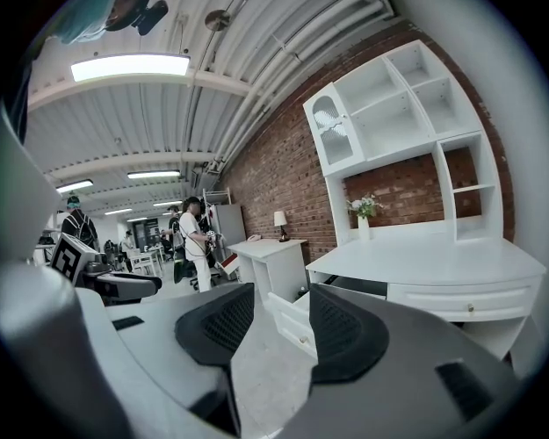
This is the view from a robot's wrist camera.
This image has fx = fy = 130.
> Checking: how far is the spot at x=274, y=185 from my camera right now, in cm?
184.6 cm
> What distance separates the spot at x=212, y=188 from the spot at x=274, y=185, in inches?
134.5 in
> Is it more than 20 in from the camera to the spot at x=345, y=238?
yes
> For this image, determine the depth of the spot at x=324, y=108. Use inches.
29.6 in
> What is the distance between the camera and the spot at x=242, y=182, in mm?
2607 mm
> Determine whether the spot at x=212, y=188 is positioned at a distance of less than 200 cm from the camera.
no
